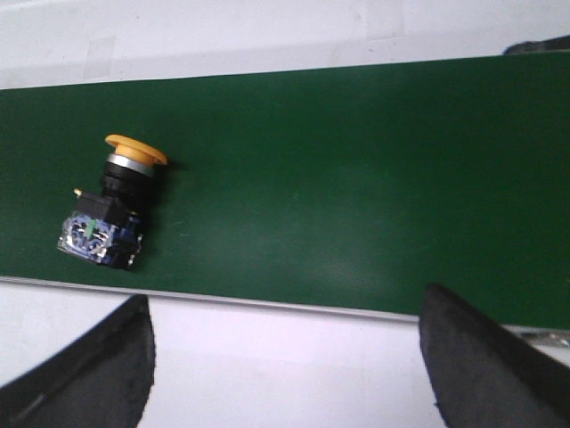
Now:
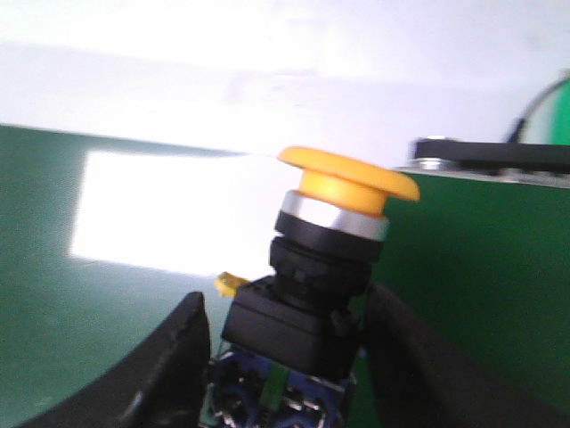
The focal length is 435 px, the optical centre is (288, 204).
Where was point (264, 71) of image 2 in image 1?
[369, 32]
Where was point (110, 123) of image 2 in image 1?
hidden
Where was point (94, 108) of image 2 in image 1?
hidden
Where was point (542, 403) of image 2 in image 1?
on the gripper
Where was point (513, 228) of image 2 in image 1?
out of view
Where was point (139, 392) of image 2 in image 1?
on the gripper
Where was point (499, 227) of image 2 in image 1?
out of view
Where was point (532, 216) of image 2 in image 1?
out of view
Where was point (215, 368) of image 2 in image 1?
on the gripper
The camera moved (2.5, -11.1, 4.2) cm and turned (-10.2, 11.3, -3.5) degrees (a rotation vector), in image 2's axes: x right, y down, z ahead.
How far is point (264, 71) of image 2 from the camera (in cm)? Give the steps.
Match in image 1: (369, 32)
Lens distortion: small
Without the rotation = (369, 32) rotated by (10.2, -11.3, 3.5) degrees = (299, -58)
Shift in y = -58 − 71 = -129 px
Pixels from centre = -58 − 204 = -262 px
Depth = (focal length × move down − pixels from centre × move ahead) ÷ shift = (435 × (-11.1) − (-262) × 4.2) ÷ (-129) = (-4828.5 − (-1100.4)) ÷ (-129) = -3728.1 ÷ (-129) = 28.9 cm
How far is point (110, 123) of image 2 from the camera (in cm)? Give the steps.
Match in image 1: hidden, so can't triangulate
Depth by eye ≈ 29.0 cm
